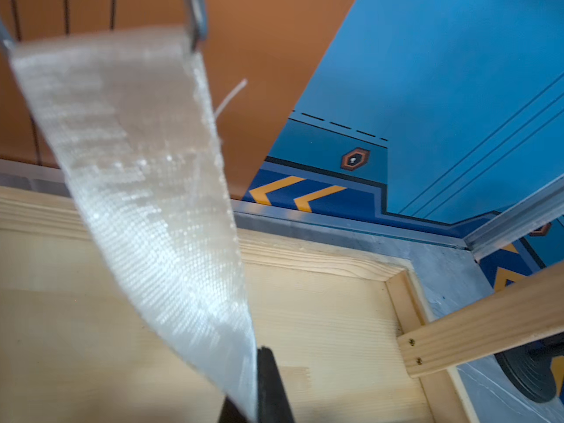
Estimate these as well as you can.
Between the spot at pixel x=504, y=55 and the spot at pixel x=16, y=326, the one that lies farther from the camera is the spot at pixel x=504, y=55.
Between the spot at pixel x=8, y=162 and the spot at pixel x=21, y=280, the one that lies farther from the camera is the spot at pixel x=8, y=162.
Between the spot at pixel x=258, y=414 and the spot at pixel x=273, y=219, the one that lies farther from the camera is the spot at pixel x=273, y=219.
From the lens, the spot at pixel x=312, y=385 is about thirty-four centimetres away.
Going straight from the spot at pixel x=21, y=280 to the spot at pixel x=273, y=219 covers thirty-one centimetres.
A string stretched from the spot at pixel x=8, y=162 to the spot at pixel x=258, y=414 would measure forty-one centimetres.
